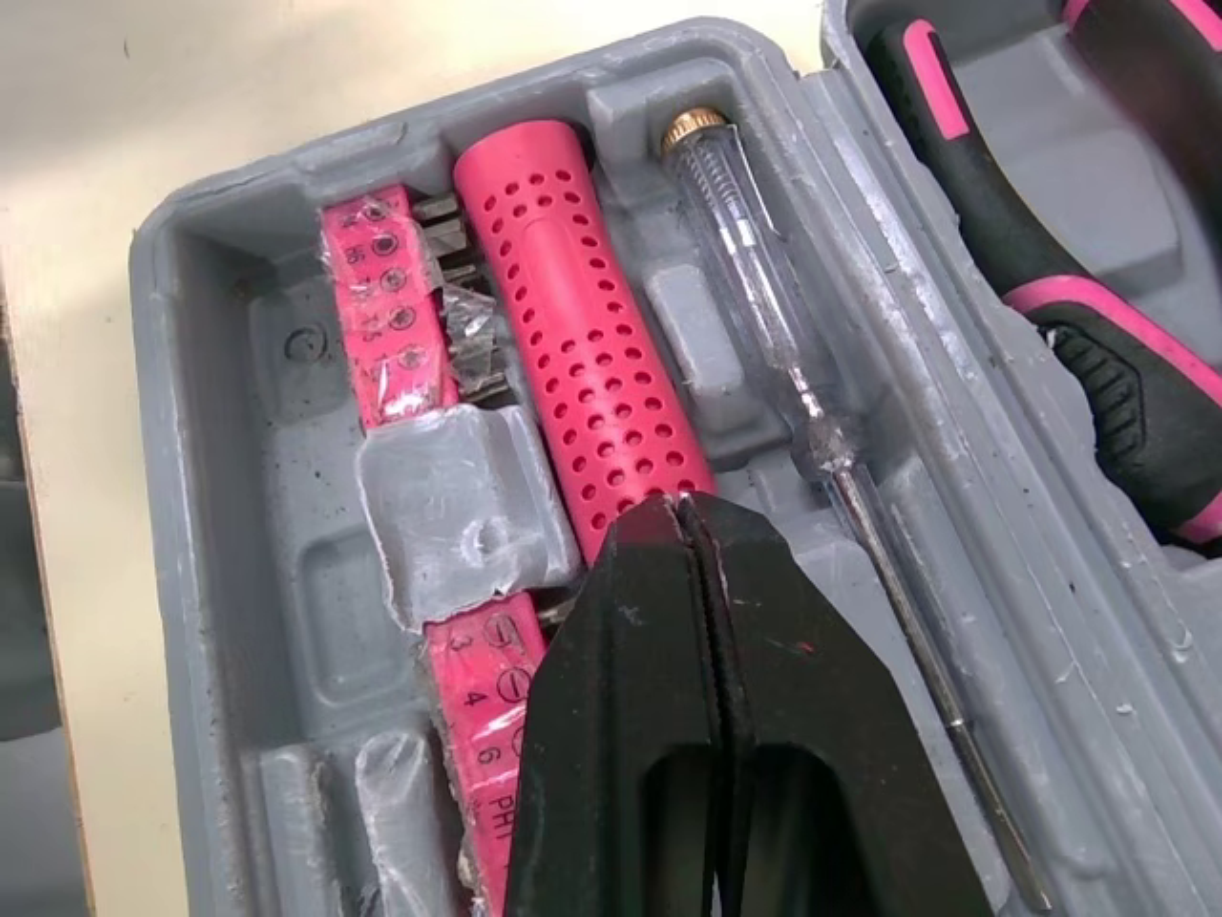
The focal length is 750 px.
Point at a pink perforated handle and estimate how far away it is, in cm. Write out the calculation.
Position in the image: (621, 438)
Edge pixels: (522, 353), (639, 312)
Size in pixels = √((639 - 522)² + (353 - 312)²) = 124 px
Physical size ≈ 2.0 cm
Depth = focal length · physical size / size in pixels = 750 · 2.0 / 124 = 12.1 cm
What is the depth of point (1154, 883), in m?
0.09
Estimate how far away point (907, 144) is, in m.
0.12
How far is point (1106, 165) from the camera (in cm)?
12.6
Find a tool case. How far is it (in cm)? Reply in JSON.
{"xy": [1075, 625], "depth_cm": 9.8}
